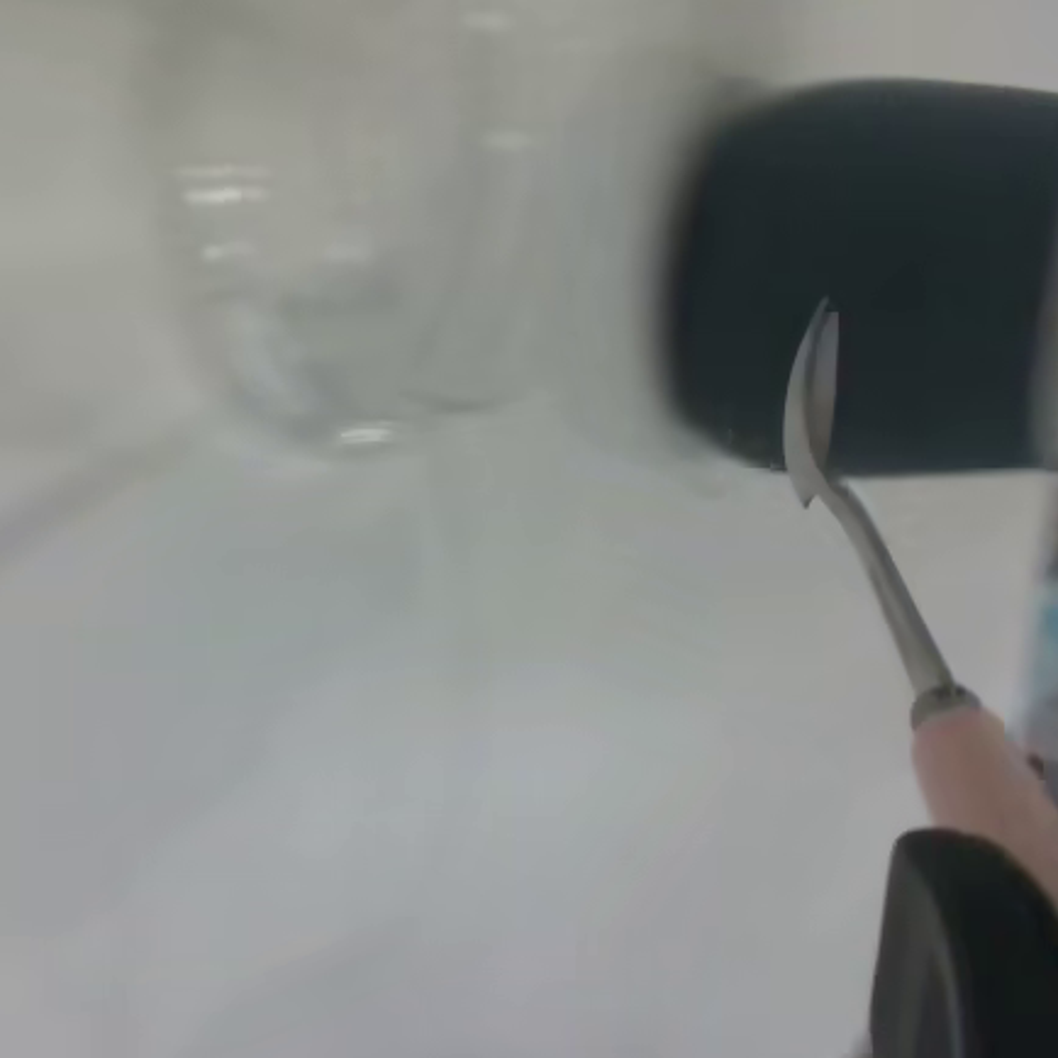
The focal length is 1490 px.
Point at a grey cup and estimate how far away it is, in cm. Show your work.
Pixel: (886, 269)
Edges: (854, 473), (893, 82)
Size in pixels = √((893 - 854)² + (473 - 82)²) = 393 px
Real size ≈ 8.6 cm
Distance = focal length · real size / size in pixels = 1490 · 8.6 / 393 = 32.6 cm
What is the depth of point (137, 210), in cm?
20.3
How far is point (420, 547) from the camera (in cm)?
28.0
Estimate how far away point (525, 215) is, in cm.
29.0
